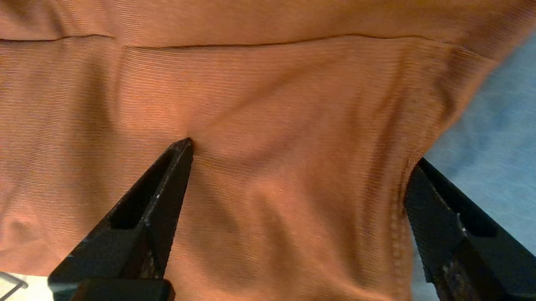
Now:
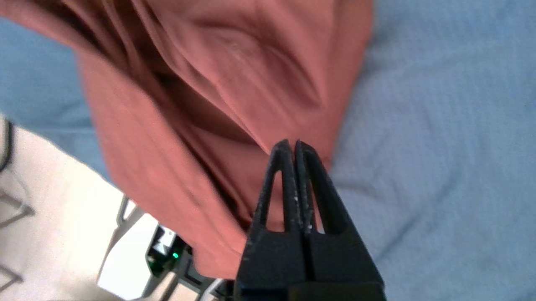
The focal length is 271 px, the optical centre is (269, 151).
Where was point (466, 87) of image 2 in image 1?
out of view
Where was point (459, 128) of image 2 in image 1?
out of view
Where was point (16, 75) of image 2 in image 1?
out of view
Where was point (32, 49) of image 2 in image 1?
out of view
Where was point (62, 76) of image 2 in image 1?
out of view
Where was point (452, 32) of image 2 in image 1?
out of view
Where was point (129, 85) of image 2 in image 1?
out of view
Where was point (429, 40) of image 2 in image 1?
out of view
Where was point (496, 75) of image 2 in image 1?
out of view
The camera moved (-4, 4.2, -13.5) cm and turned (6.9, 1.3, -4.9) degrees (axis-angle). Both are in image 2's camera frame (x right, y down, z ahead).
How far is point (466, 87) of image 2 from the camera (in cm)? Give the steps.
In image 1: out of view, so can't triangulate
Estimated depth ≈ 22.0 cm
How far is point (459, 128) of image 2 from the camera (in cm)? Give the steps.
In image 1: out of view, so can't triangulate
Estimated depth ≈ 22.7 cm
